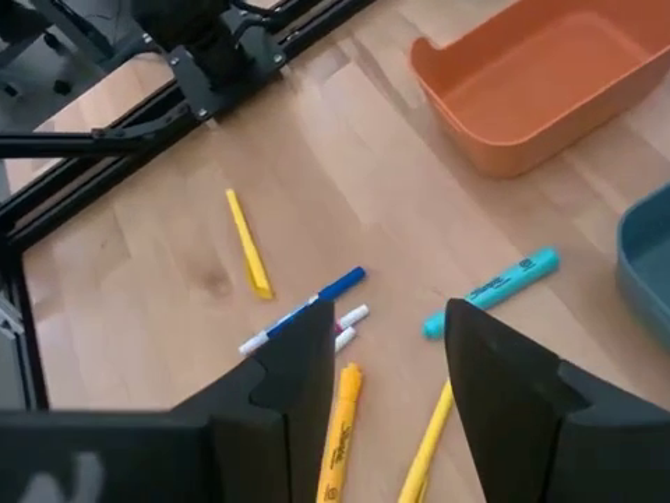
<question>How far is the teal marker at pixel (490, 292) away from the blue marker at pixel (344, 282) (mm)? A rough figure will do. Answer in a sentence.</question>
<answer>The distance of the teal marker at pixel (490, 292) from the blue marker at pixel (344, 282) is about 126 millimeters.</answer>
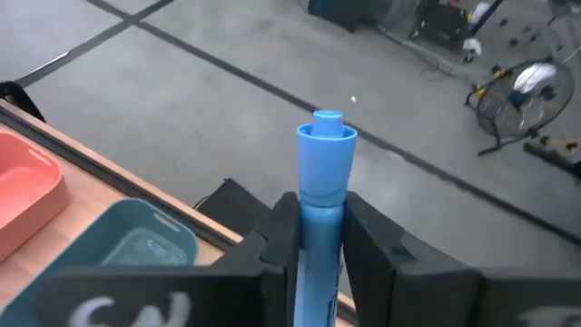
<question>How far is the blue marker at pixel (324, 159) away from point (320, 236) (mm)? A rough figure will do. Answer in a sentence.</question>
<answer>The distance of the blue marker at pixel (324, 159) from point (320, 236) is about 27 millimeters.</answer>
